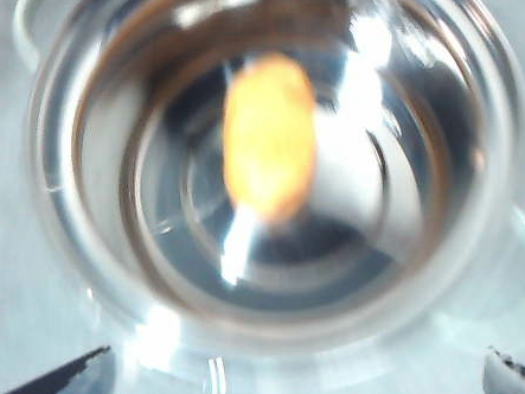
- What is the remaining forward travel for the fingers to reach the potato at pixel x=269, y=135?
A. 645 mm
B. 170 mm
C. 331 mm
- B. 170 mm
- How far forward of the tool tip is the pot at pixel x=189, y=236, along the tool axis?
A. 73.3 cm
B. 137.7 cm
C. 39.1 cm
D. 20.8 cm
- D. 20.8 cm
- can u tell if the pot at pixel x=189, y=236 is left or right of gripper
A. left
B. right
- A. left
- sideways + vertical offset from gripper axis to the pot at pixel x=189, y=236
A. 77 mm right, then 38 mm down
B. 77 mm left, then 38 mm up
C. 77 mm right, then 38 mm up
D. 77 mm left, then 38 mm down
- D. 77 mm left, then 38 mm down
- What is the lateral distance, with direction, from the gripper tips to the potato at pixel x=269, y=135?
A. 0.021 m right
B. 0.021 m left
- B. 0.021 m left
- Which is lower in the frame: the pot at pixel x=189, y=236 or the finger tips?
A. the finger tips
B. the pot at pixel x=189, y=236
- A. the finger tips
